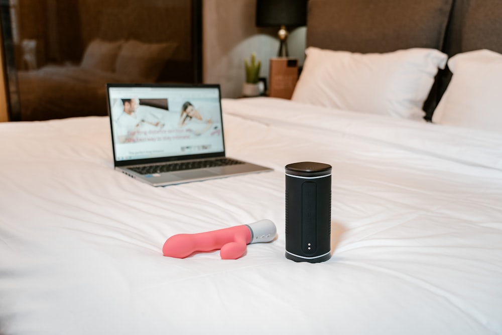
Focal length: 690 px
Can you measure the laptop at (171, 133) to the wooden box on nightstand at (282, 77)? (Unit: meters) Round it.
1.6m
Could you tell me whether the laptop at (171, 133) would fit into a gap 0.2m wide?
no
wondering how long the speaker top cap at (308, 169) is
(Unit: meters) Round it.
0.1m
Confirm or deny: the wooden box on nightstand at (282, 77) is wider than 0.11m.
yes
